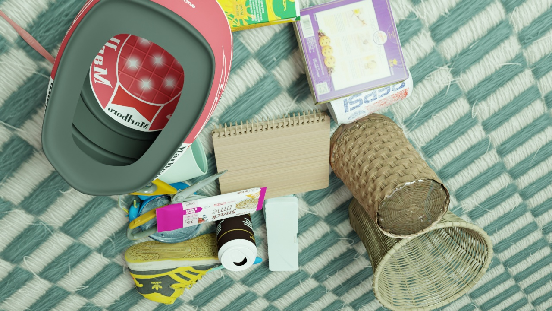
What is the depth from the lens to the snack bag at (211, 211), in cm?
70.4
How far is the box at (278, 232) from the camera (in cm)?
82.9
